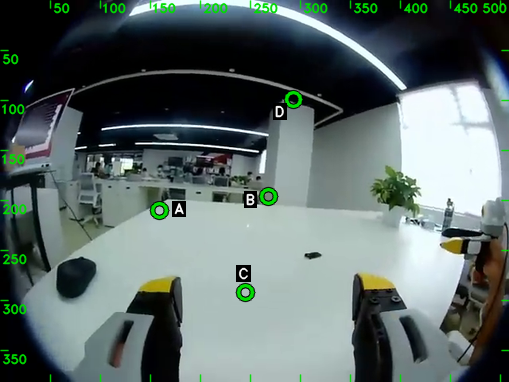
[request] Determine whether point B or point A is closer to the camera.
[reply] Point A
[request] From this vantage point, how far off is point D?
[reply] 298cm
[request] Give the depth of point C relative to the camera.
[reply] 21cm
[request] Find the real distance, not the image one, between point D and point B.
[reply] 208cm
